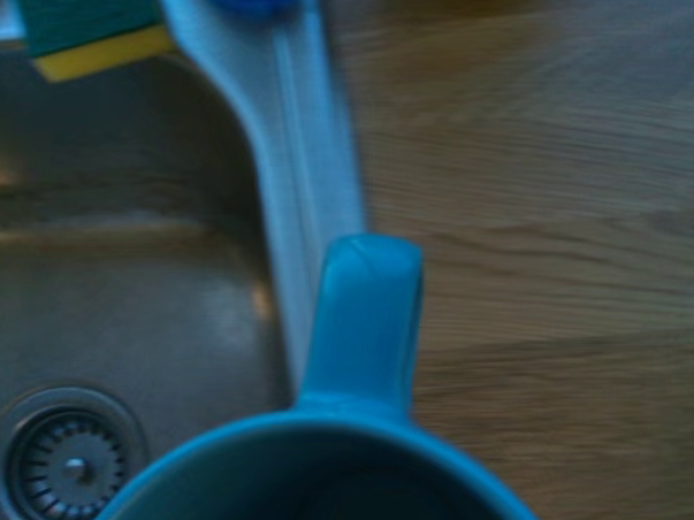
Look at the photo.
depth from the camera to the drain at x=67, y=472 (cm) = 28.8
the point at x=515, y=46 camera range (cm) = 33.1
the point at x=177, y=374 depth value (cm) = 29.5
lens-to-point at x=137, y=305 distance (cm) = 30.3
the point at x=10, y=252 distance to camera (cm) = 31.0
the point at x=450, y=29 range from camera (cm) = 33.4
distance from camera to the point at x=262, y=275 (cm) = 30.4
